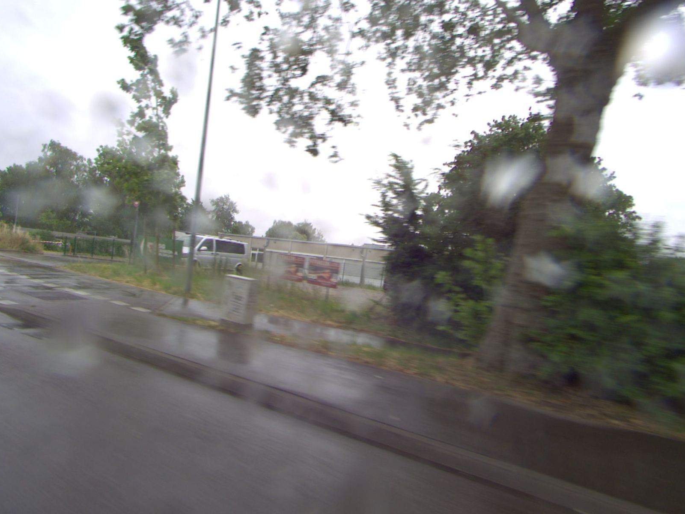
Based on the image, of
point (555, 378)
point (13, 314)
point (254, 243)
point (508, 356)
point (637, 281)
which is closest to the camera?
point (637, 281)

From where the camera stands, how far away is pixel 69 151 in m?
68.0

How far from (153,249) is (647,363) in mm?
17430

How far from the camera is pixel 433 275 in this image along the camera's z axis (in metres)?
11.5

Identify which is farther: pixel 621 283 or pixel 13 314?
pixel 13 314

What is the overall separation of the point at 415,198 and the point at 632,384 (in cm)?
757

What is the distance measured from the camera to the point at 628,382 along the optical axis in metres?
5.26

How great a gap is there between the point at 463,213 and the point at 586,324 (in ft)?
16.8

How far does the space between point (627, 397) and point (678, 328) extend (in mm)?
1032

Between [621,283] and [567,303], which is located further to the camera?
[567,303]

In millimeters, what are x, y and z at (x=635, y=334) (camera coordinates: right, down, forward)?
(3458, 887, 5118)

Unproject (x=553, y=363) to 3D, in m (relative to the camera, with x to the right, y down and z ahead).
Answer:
(2.84, 1.38, 5.79)

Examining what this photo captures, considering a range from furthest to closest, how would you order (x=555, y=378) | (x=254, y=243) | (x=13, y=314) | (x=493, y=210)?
1. (x=254, y=243)
2. (x=493, y=210)
3. (x=13, y=314)
4. (x=555, y=378)

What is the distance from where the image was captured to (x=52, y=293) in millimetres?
9478

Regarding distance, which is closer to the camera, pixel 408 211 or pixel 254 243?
pixel 408 211

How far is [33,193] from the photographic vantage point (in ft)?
208

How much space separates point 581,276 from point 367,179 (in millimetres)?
7900

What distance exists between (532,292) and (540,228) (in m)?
0.86

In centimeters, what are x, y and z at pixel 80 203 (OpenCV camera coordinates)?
(-4362, -858, 6892)

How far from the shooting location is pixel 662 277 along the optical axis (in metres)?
5.15

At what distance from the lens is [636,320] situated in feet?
16.5

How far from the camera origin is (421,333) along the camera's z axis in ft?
38.5

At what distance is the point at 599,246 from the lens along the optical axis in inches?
219
